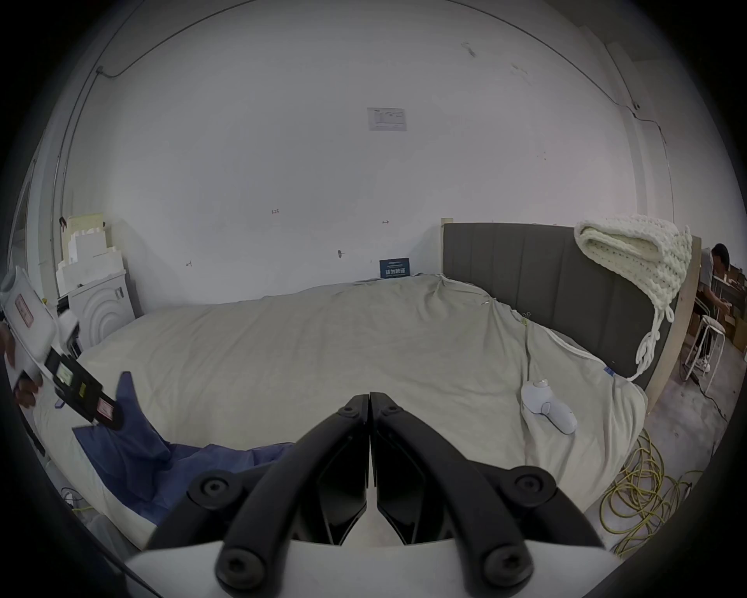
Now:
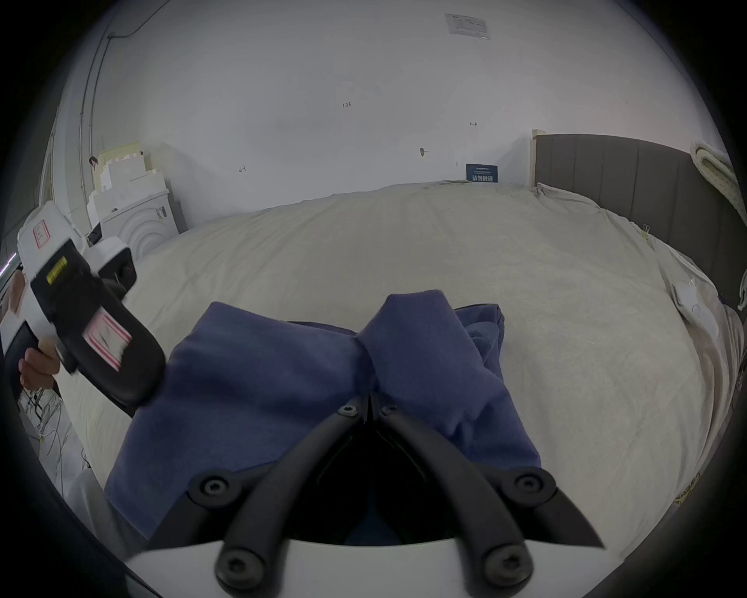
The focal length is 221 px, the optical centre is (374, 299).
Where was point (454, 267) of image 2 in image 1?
[306, 407]
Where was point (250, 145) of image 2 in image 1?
[196, 242]
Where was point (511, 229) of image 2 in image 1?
[370, 358]
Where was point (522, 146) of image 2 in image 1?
[433, 234]
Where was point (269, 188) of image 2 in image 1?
[211, 284]
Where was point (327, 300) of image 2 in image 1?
[234, 428]
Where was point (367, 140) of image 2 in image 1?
[292, 245]
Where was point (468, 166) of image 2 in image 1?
[382, 262]
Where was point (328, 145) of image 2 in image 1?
[260, 250]
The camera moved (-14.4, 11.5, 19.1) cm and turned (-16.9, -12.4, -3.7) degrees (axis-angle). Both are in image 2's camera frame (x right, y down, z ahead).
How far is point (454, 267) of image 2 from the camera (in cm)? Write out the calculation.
Same point in image 1: (306, 407)
Lens distortion: too large to triangulate
Depth by eye: about 25.0 cm
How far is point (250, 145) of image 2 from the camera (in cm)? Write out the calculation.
Same point in image 1: (196, 242)
Lens distortion: too large to triangulate
Depth by eye: about 89.6 cm
